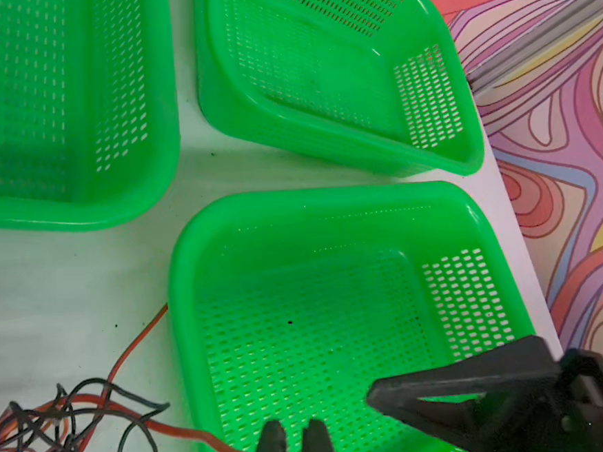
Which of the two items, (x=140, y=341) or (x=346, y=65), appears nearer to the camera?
(x=140, y=341)

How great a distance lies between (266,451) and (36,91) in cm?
35.2

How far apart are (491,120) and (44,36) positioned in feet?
2.541

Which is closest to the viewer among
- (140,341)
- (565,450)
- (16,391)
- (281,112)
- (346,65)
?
(565,450)

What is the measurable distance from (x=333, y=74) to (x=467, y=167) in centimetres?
20.0

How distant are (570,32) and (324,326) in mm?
667

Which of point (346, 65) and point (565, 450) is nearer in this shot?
point (565, 450)

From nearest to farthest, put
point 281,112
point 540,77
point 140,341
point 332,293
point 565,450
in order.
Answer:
point 565,450 < point 140,341 < point 281,112 < point 332,293 < point 540,77

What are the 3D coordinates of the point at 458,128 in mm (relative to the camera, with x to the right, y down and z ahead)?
(198, -117, 584)

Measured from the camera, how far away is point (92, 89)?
361mm

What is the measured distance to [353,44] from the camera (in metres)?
0.638

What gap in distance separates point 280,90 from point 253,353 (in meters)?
0.274

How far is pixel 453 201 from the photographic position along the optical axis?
1.613 ft

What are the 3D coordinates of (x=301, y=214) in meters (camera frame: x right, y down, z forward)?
(0.000, -0.010, 0.363)

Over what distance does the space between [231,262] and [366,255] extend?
0.183m

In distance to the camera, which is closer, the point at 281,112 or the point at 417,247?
the point at 281,112

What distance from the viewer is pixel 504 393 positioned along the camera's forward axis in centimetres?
21.0

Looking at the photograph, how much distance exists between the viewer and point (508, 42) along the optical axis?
815 millimetres

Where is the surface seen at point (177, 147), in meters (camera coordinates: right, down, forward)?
(-0.081, -0.049, 0.297)

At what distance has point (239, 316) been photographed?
39.2 centimetres

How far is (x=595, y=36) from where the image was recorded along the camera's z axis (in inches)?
29.30

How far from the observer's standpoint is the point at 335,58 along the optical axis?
600 millimetres

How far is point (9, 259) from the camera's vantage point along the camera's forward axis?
30.4cm
